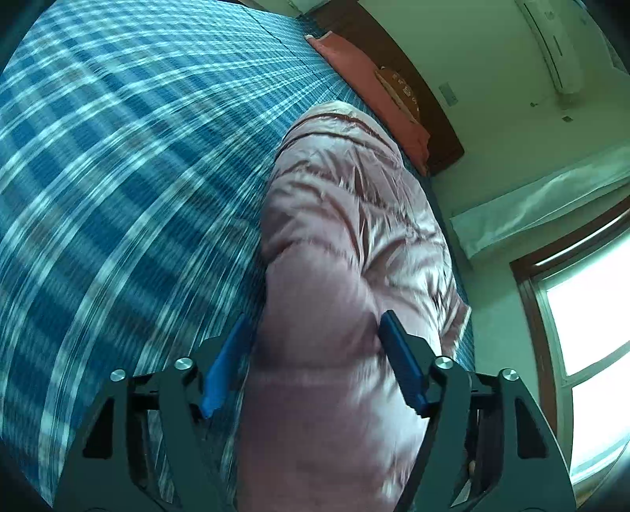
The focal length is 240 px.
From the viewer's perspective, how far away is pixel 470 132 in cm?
154.0

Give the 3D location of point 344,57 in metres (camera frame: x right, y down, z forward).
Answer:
(0.150, -1.013, 0.924)

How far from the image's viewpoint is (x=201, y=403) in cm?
6.1

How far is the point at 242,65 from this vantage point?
0.302 metres

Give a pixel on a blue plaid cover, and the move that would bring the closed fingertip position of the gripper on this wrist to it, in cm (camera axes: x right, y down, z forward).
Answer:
[118,177], offset (-13.4, -9.0, -0.9)

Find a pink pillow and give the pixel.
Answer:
(374, 87)

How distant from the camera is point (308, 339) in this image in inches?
4.46

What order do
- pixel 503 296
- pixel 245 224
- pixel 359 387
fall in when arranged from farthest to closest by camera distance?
1. pixel 503 296
2. pixel 245 224
3. pixel 359 387

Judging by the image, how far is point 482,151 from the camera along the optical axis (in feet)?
5.116

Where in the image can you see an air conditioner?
(551,43)

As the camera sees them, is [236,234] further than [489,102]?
No

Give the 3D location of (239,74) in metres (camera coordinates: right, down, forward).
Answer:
(-0.114, -0.280, 0.284)

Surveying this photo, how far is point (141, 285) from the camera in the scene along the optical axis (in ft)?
0.389

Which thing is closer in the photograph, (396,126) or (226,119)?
(226,119)

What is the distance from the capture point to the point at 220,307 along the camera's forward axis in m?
0.157

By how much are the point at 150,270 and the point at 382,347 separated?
5.59 inches

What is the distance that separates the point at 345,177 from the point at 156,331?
0.519 ft

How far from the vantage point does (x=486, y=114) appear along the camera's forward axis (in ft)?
4.531

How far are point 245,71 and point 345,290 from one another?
15.15 inches

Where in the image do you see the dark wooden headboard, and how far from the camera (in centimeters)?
(433, 118), 146.4 centimeters

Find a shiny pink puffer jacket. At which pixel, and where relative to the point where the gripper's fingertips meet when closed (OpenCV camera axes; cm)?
[347,221], offset (2.0, -5.7, 1.9)

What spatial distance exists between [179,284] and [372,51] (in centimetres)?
176.4
